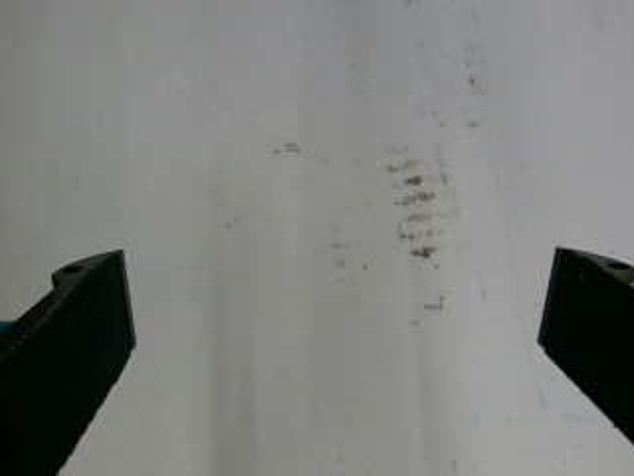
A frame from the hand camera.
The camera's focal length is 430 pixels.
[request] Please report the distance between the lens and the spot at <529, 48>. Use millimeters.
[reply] around 316 millimeters
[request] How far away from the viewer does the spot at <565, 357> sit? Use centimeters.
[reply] around 9.3 centimeters
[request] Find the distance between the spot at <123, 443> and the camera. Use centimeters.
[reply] around 21.2 centimeters
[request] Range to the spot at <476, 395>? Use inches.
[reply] around 10.5 inches
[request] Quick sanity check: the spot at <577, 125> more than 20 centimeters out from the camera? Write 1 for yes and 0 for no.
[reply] 1
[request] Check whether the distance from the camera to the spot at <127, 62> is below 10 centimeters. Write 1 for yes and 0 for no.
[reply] 0
